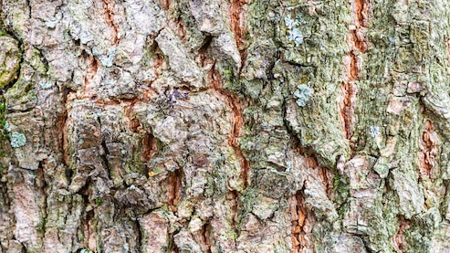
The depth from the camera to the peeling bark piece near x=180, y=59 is 555 millimetres.
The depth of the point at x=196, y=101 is 557 millimetres.
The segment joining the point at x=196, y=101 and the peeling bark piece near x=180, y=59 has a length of 32 millimetres.
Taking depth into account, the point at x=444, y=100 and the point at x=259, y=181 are 144 millimetres apart.
